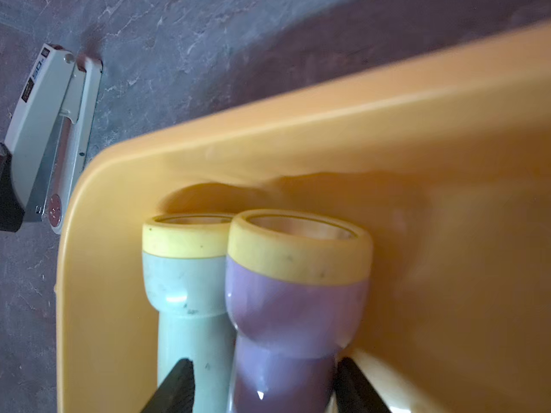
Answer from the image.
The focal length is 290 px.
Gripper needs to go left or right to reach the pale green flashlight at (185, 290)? For the pale green flashlight at (185, 290), it's left.
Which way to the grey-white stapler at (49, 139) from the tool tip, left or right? I'm going with left.
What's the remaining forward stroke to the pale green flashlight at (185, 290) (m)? Close to 0.014m.
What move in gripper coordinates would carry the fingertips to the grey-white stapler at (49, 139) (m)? The gripper should go 0.171m to the left, 0.034m up and 0.168m forward.
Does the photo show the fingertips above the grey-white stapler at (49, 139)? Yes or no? No.
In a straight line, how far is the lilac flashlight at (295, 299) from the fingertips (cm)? Approximately 4.0cm.
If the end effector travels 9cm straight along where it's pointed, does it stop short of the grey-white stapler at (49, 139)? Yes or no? Yes.
